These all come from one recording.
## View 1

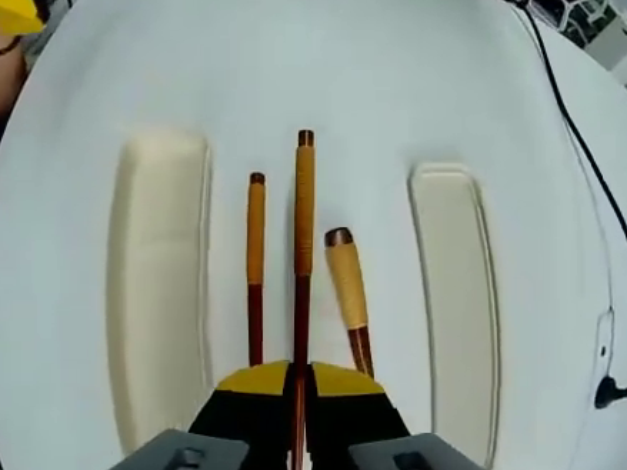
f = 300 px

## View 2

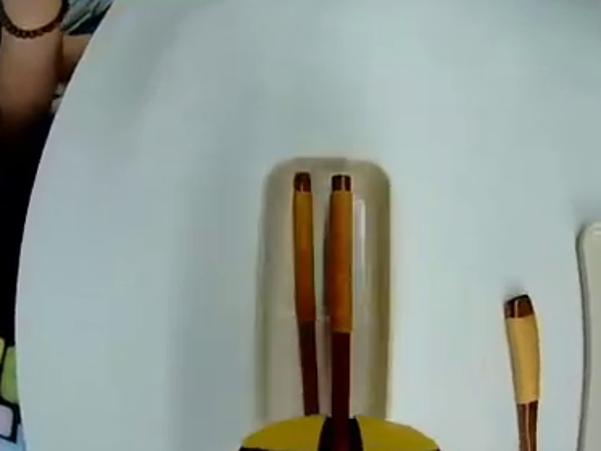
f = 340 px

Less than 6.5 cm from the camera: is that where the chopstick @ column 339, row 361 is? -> Nope.
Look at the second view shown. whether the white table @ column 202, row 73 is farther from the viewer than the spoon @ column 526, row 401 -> Yep.
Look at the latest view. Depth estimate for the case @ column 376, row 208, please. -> The range from the camera to the case @ column 376, row 208 is 15.4 cm.
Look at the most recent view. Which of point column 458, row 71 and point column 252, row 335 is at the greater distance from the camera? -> For point column 458, row 71 versus point column 252, row 335, the deeper object is point column 458, row 71.
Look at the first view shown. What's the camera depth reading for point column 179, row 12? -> From the lens, point column 179, row 12 is about 18.9 cm away.
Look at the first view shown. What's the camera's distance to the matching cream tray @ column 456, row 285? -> The matching cream tray @ column 456, row 285 appears at a camera distance of 17.2 cm.
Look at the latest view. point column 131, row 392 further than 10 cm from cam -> Yep.
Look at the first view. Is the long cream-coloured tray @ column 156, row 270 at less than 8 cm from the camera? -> Nope.
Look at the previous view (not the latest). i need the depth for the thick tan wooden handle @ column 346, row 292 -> From where the picture was taken, the thick tan wooden handle @ column 346, row 292 is about 15.7 cm away.
